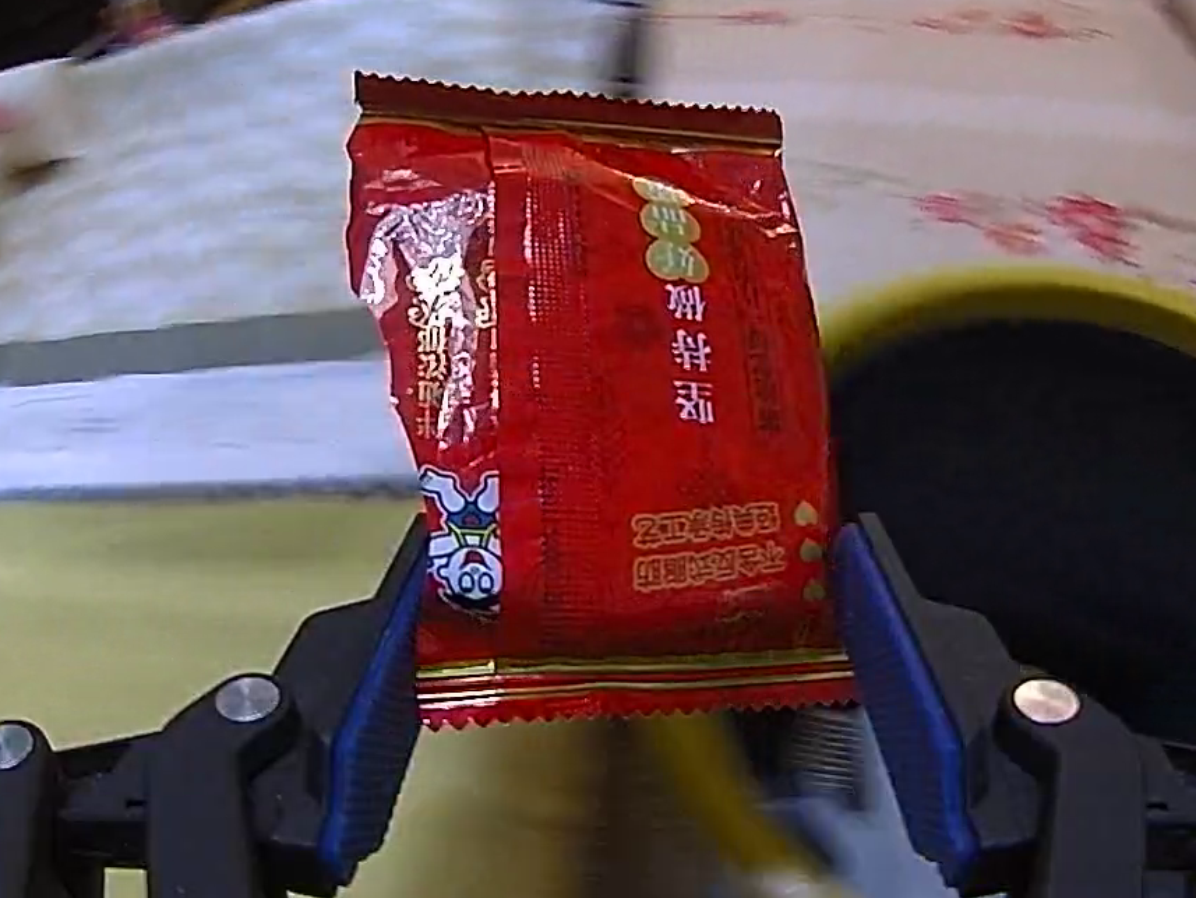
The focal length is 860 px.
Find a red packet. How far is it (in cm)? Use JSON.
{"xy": [604, 400], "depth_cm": 12.0}
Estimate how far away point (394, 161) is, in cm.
13.1
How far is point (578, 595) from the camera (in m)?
0.110
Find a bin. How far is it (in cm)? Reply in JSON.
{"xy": [1140, 527], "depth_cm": 27.5}
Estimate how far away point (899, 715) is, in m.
0.083
